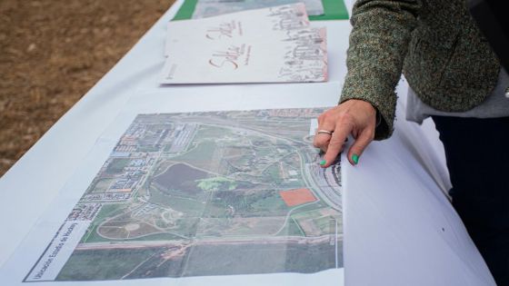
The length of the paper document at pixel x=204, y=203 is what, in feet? 1.4
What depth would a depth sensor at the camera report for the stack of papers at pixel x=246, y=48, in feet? 4.9
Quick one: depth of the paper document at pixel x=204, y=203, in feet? 3.5
